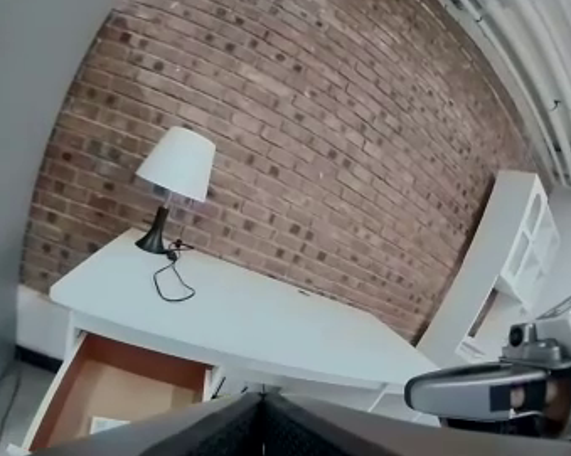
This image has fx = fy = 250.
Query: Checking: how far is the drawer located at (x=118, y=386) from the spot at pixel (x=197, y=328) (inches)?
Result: approximately 10.7 inches
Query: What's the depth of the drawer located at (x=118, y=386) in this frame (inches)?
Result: approximately 17.0 inches
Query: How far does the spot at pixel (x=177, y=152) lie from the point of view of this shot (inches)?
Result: approximately 25.6 inches
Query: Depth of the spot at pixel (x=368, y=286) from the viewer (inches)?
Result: approximately 52.2 inches
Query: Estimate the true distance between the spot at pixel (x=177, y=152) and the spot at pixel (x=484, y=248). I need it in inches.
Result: approximately 68.8 inches
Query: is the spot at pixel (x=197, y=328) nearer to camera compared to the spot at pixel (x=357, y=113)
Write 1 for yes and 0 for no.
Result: 1
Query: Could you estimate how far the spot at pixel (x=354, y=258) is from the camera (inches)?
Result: approximately 49.4 inches
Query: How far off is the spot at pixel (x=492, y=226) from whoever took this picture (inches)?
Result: approximately 56.2 inches
